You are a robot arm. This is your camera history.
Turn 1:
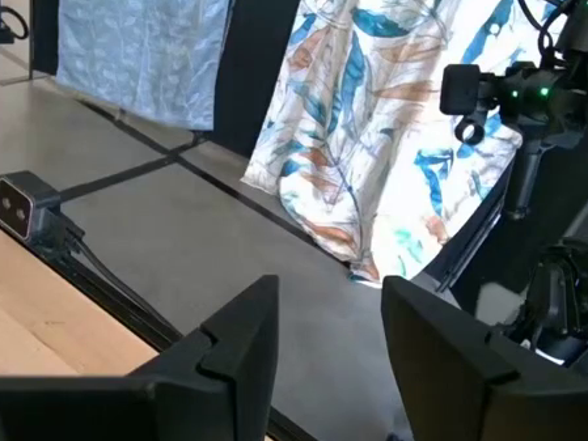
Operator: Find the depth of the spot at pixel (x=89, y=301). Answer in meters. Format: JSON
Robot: {"estimate_m": 0.356}
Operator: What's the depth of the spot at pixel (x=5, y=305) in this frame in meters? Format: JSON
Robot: {"estimate_m": 0.327}
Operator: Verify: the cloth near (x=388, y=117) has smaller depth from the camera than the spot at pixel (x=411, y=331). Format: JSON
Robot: {"estimate": false}
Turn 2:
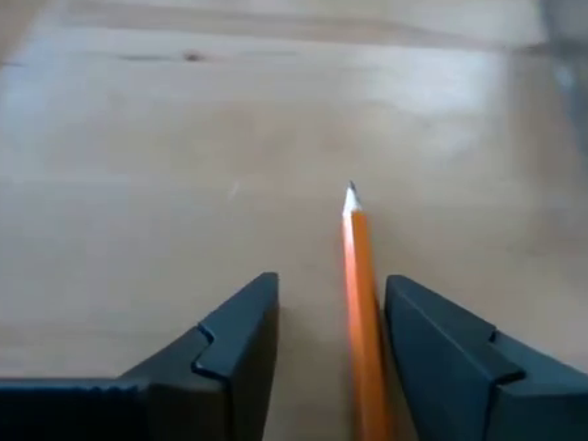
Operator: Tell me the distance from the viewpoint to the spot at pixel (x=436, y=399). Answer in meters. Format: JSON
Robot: {"estimate_m": 0.077}
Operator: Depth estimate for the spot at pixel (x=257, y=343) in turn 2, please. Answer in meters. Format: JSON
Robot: {"estimate_m": 0.076}
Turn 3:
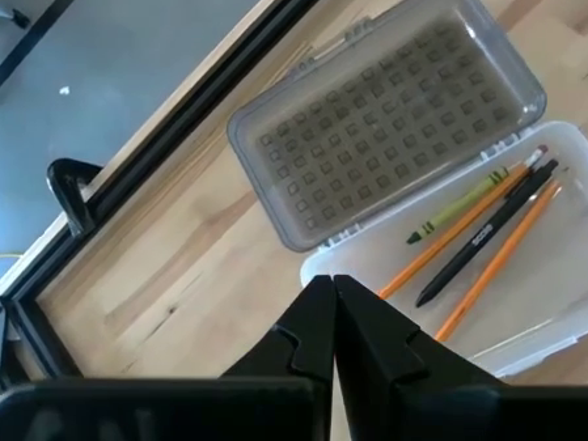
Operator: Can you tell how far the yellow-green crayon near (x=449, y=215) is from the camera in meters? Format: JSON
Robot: {"estimate_m": 0.331}
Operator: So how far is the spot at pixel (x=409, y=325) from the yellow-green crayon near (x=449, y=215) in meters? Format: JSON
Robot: {"estimate_m": 0.275}
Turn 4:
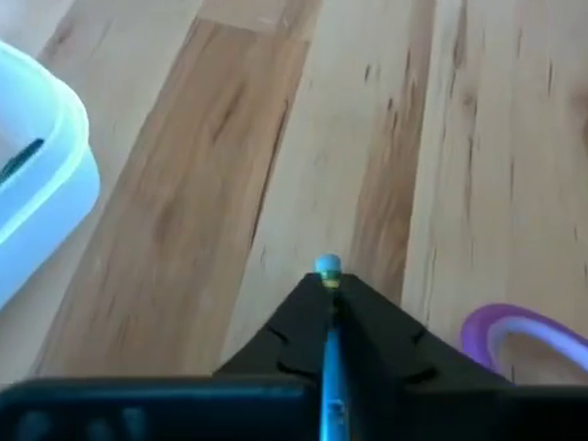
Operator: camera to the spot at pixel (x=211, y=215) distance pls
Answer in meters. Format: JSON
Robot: {"estimate_m": 0.104}
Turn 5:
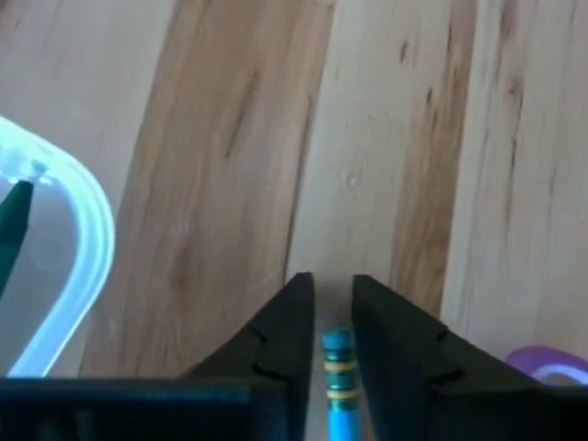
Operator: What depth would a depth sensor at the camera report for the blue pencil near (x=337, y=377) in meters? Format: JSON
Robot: {"estimate_m": 0.109}
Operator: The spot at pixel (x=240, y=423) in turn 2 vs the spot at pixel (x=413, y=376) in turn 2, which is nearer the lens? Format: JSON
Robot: {"estimate": "spot at pixel (x=240, y=423) in turn 2"}
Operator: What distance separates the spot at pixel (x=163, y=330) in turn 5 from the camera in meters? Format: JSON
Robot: {"estimate_m": 0.105}
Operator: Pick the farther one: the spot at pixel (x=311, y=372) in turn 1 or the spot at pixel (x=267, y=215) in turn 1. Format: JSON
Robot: {"estimate": "spot at pixel (x=267, y=215) in turn 1"}
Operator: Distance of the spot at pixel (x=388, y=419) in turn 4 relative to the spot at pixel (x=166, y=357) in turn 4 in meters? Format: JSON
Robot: {"estimate_m": 0.047}
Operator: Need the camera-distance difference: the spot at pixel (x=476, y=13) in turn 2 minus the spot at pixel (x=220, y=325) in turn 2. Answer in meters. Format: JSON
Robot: {"estimate_m": 0.103}
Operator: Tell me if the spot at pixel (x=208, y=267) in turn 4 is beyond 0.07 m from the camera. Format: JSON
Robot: {"estimate": true}
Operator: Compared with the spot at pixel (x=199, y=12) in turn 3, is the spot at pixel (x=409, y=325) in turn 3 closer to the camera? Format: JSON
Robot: {"estimate": true}
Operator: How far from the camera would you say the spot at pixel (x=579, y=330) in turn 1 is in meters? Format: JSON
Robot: {"estimate_m": 0.401}
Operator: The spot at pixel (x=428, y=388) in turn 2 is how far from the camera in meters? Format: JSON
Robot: {"estimate_m": 0.080}
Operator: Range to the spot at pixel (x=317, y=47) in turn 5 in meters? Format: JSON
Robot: {"estimate_m": 0.119}
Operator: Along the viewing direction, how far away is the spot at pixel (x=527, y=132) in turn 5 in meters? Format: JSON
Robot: {"estimate_m": 0.127}
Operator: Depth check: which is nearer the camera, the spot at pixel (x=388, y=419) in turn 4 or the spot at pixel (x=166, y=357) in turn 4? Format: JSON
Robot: {"estimate": "spot at pixel (x=388, y=419) in turn 4"}
